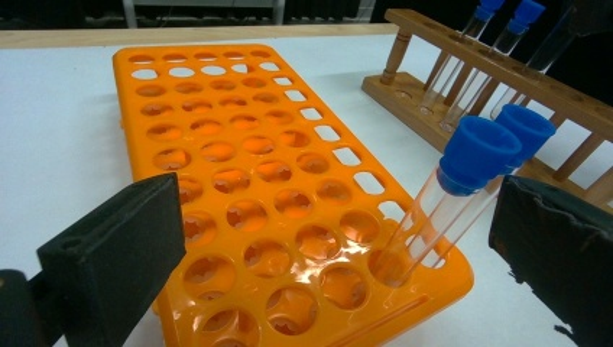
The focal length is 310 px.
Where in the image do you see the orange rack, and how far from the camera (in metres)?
[239,174], 0.157 metres

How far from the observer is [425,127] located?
0.30 meters

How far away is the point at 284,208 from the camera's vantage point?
148 mm

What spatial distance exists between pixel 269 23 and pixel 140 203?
2392 mm

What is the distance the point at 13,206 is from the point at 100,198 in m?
0.04

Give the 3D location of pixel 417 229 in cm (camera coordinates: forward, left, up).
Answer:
(10.9, -3.8, -1.9)

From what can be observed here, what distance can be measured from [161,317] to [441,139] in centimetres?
26.0

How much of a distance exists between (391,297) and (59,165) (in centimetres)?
21.4

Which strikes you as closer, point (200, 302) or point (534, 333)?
point (200, 302)

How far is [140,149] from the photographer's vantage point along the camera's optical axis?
15.6 cm

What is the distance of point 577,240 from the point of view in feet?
0.20

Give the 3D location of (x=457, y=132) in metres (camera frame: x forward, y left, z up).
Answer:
(0.085, -0.041, 0.011)

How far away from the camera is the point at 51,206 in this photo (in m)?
0.18

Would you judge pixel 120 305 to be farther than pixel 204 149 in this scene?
No

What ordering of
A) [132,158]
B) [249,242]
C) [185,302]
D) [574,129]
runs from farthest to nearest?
1. [574,129]
2. [132,158]
3. [249,242]
4. [185,302]

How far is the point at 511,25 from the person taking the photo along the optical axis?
0.764ft

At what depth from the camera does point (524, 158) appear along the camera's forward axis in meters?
0.10

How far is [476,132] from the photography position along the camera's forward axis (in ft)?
0.28
